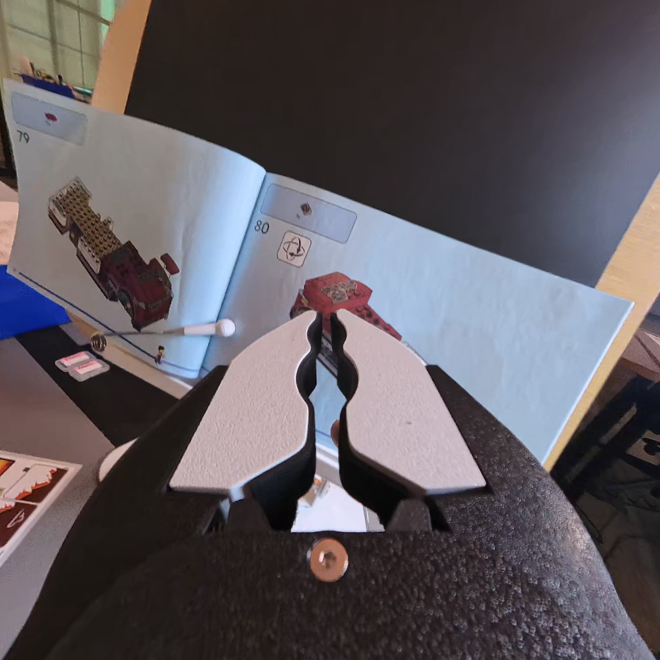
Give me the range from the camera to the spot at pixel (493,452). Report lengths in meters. 0.070 m
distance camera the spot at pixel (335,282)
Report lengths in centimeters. 17.1 cm
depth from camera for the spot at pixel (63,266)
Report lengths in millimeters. 213 mm
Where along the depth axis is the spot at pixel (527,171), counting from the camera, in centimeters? 15.0 cm
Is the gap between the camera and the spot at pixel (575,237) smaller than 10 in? yes
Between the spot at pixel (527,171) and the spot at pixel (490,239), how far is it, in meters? 0.034 m
